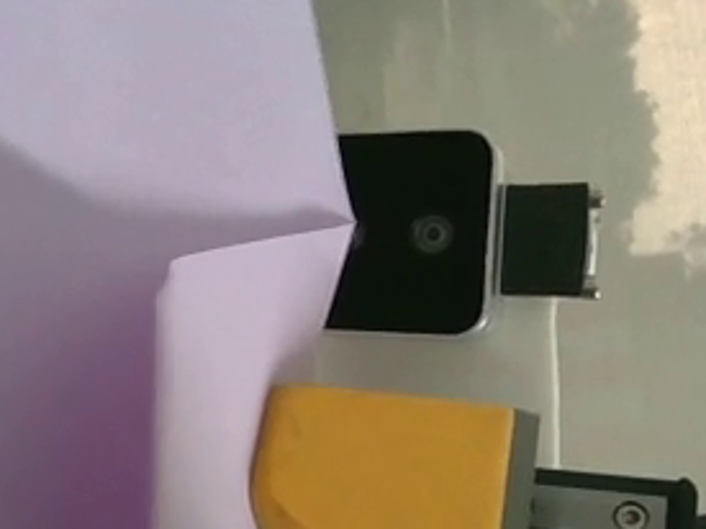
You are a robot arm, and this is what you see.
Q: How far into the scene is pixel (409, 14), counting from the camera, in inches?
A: Pixel (409, 14) has a depth from the camera of 35.3 in.
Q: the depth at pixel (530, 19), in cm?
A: The camera is separated from pixel (530, 19) by 88.0 cm.
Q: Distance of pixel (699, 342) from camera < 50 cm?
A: nope
